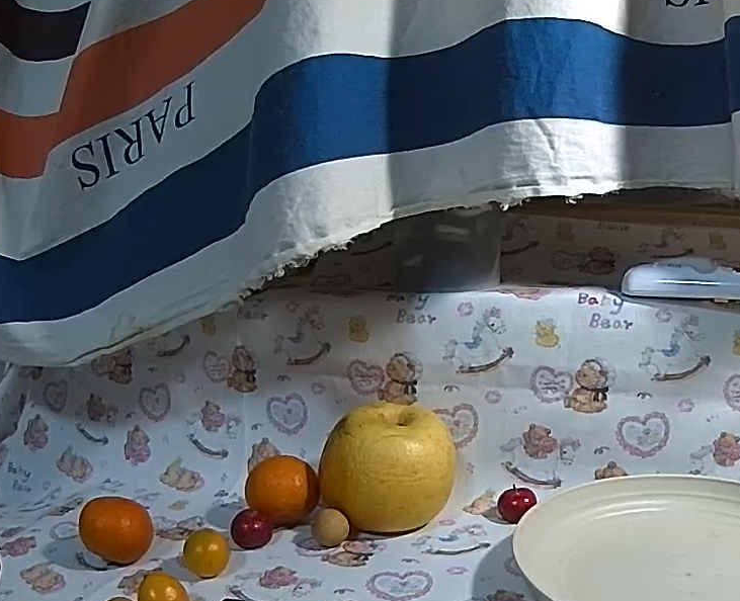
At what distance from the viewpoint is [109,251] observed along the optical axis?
1.519 feet

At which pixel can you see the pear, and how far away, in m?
(388,468), 0.357 m

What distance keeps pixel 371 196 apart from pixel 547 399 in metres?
0.178

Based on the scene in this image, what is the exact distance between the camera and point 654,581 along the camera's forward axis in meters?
0.271

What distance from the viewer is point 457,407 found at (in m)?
0.425

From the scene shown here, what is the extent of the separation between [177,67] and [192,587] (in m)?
0.362

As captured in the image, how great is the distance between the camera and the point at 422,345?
1.406 ft

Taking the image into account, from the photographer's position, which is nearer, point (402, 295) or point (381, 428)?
point (381, 428)

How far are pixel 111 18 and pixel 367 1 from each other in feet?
0.711

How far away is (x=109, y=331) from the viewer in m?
0.448

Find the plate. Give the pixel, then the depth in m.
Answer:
[691,568], 0.277 m

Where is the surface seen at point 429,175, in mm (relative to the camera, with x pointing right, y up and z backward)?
(36, 82, -400)

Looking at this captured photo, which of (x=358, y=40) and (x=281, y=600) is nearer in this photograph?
(x=281, y=600)

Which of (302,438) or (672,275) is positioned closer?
(672,275)

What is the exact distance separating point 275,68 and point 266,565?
0.953 feet

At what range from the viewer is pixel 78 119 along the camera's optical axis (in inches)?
17.67

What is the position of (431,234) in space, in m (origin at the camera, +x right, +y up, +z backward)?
(0.042, 0.047, -0.436)

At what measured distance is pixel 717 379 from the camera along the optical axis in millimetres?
359

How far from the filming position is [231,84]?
0.411 metres
